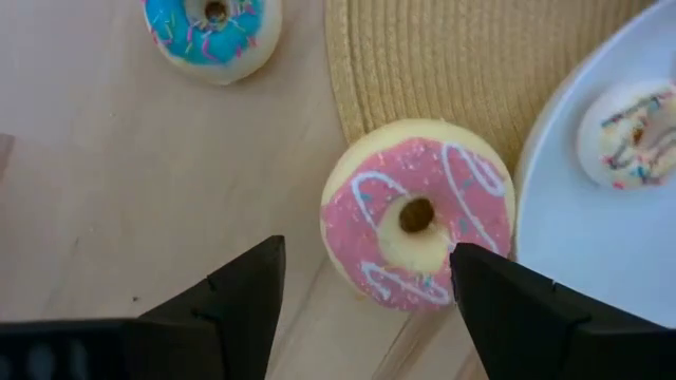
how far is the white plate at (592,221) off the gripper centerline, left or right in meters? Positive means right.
+0.108
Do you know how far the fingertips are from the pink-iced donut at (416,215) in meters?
0.050
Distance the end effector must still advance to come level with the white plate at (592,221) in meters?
0.050
